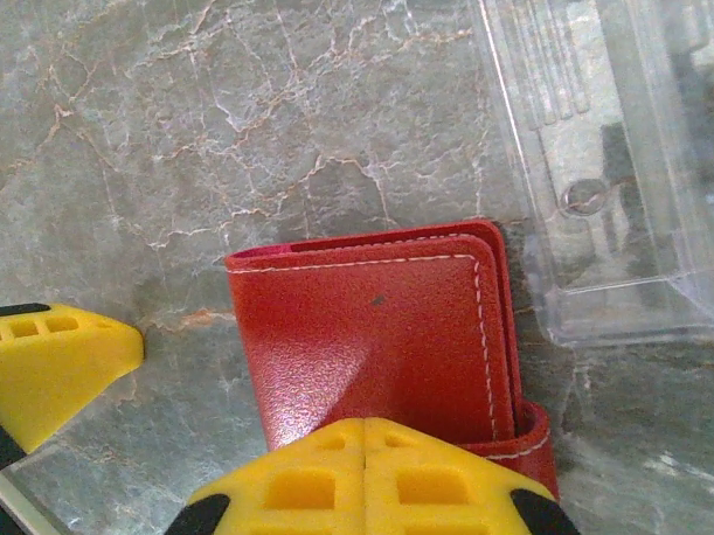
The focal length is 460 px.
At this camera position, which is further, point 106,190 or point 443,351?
point 106,190

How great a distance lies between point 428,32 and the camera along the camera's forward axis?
97mm

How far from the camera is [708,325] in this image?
80 millimetres

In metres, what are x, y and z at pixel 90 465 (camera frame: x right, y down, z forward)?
(-0.140, 0.104, 0.240)

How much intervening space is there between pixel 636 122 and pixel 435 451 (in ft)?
0.221

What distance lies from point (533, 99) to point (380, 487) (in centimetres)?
7.5

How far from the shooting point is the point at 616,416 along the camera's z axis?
9.1cm

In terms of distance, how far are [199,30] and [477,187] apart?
0.097m

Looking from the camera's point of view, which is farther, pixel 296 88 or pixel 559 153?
pixel 296 88

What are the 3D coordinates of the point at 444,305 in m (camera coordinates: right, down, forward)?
(0.017, 0.007, 0.089)

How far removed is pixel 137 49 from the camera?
0.151 m

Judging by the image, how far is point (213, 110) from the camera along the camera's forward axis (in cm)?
13.7

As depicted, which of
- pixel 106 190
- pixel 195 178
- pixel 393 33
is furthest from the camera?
pixel 106 190

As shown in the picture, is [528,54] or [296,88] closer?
[528,54]

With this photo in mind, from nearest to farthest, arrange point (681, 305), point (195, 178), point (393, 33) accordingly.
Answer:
point (681, 305) → point (393, 33) → point (195, 178)

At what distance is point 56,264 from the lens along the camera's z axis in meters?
0.214

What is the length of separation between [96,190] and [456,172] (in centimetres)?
15.1

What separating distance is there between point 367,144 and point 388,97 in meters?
0.012

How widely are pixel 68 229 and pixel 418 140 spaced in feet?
0.567

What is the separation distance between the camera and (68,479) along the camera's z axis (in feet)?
0.858

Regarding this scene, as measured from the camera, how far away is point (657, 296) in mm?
83

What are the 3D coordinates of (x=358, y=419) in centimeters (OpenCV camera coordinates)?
(0.0, 2.9, 8.8)

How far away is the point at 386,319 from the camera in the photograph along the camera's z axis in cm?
9.5
